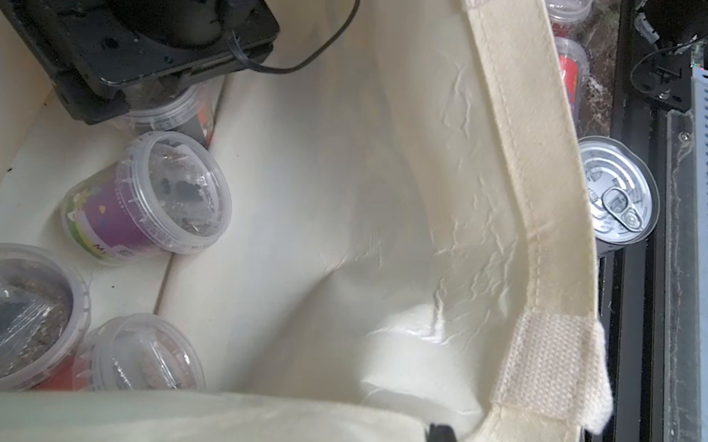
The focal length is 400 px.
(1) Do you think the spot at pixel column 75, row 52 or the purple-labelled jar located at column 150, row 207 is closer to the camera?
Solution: the spot at pixel column 75, row 52
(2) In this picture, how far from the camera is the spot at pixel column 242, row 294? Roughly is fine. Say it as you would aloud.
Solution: twenty-eight centimetres
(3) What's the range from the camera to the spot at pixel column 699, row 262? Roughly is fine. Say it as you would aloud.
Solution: thirty-one centimetres
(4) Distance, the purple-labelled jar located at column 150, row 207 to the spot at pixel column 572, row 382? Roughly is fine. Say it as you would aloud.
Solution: twenty-two centimetres
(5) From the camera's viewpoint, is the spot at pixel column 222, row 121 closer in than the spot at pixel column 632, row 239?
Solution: nope
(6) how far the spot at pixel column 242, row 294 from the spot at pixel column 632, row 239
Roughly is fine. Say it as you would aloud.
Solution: twenty-six centimetres
